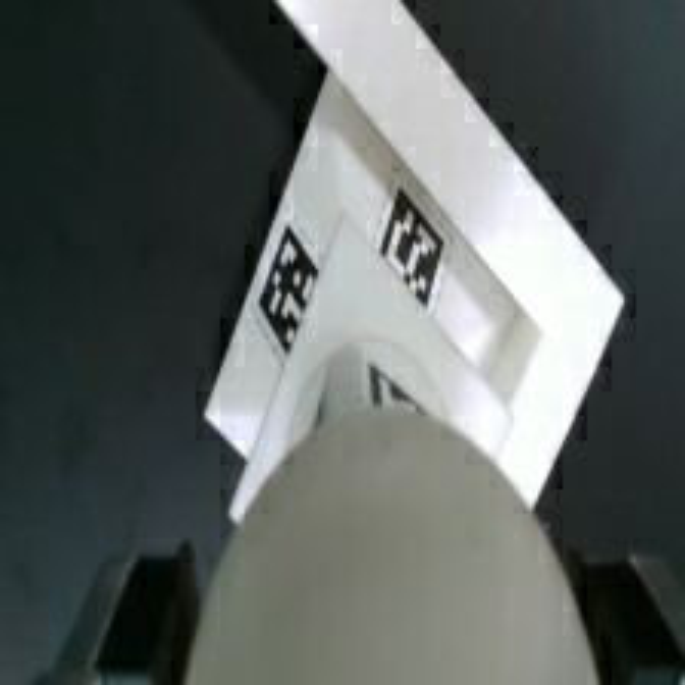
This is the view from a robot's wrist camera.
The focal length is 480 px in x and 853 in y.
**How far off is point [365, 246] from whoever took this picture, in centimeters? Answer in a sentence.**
From where the picture was taken, point [365, 246] is about 12.8 centimeters away.

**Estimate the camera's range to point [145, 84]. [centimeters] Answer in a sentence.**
The range from the camera to point [145, 84] is 17.7 centimeters.

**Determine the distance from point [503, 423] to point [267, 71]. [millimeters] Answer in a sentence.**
As the crow flies, point [503, 423] to point [267, 71] is 108 millimeters.

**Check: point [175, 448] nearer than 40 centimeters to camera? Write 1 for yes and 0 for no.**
1

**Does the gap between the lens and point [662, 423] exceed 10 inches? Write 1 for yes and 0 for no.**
0

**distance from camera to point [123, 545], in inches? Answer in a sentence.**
The estimated depth of point [123, 545] from the camera is 8.0 inches.

